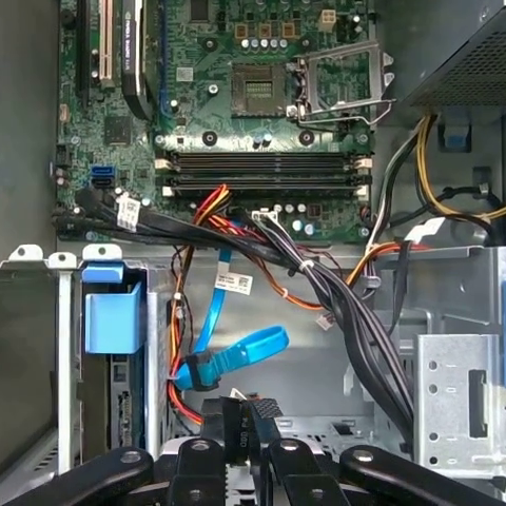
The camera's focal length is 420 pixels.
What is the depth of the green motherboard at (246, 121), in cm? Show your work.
Actual size ≈ 23.8 cm
Edges: (59, 121), (365, 121)
Size in pixels = 365 − 59 = 306 px
Distance = focal length × actual size / size in pixels = 420 × 23.8 / 306 = 32.7 cm
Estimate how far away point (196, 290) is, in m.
0.335
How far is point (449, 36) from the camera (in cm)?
22.6
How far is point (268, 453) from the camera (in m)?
0.112
